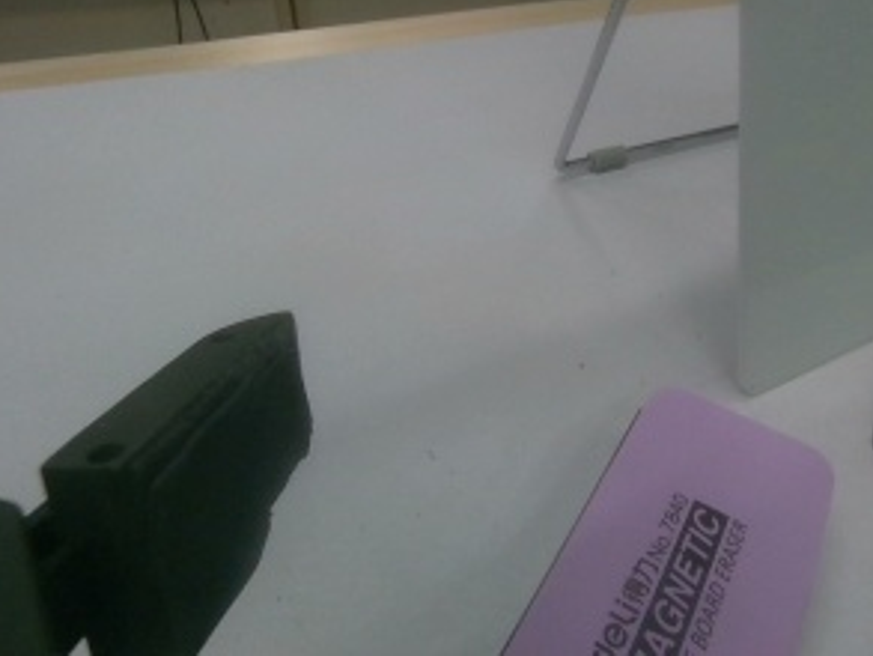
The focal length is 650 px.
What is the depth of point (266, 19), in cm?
137.4
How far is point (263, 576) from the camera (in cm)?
16.3
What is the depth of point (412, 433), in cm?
19.9
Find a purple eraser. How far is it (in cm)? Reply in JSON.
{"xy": [683, 574], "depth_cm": 14.1}
